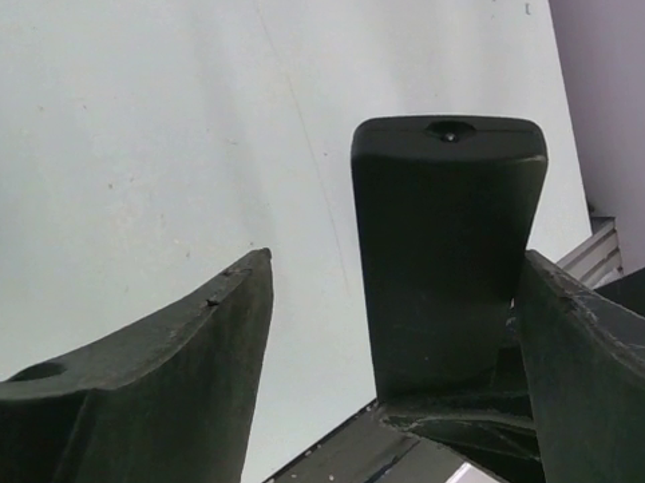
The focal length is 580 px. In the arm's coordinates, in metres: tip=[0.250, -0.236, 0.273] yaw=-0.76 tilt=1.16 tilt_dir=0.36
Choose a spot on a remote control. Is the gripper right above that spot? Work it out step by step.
Remote control: at (446, 233)
Going straight down, the gripper lands at: (394, 267)
Gap right in the image: about -0.003 m
Gap up in the image: about 0.008 m
Image right, in the arm's axes = (cos(yaw), sin(yaw)) = (cos(-0.76), sin(-0.76)) = (0.725, -0.689)
Image up, in the arm's axes = (-sin(yaw), cos(yaw)) = (0.689, 0.725)
Move = gap right * image right + gap up * image up = -0.003 * (0.725, -0.689) + 0.008 * (0.689, 0.725) = (0.003, 0.008) m
New position = tip + move = (0.250, -0.236) + (0.003, 0.008) = (0.253, -0.228) m
Length of the move = sqrt(0.003^2 + 0.008^2) = 0.009 m
Lined up (within 0.02 m)? 0.009 < 0.02, so yes
